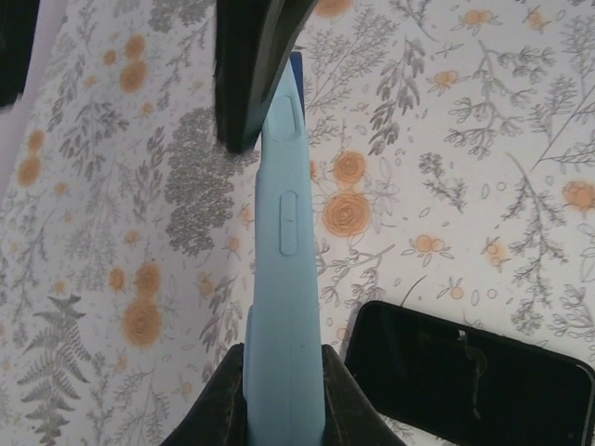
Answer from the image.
true distance the spot at (137, 137) to the spot at (453, 242) (mm): 336
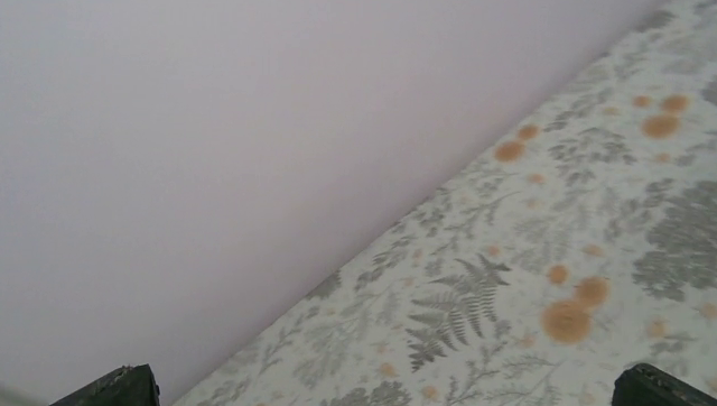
true distance the spot at (315, 402) to the spot at (369, 177) (mm): 277
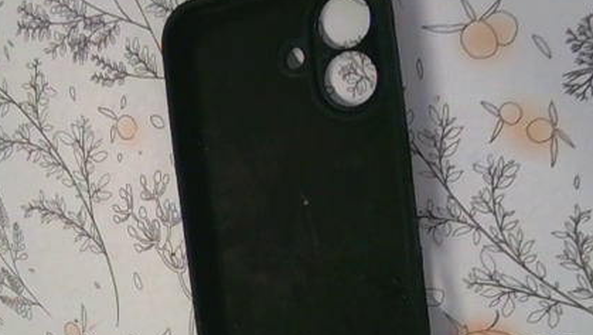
true distance the spot at (368, 313) to the spot at (241, 290) (mm): 44
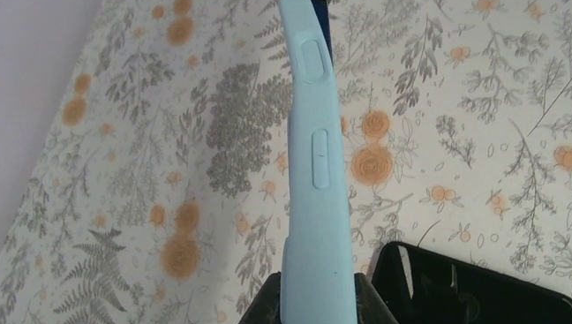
true distance the spot at (79, 199) to the spot at (5, 157) (mm): 119
